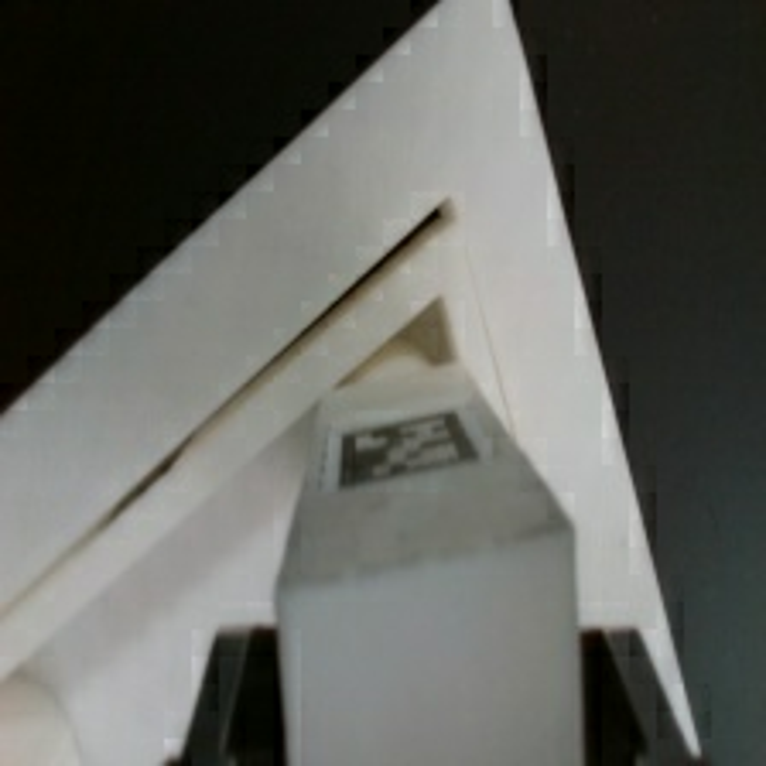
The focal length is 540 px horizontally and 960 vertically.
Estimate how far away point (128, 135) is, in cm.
13.5
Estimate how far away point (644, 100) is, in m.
0.14
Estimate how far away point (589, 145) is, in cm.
14.0
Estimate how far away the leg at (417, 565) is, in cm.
6.0
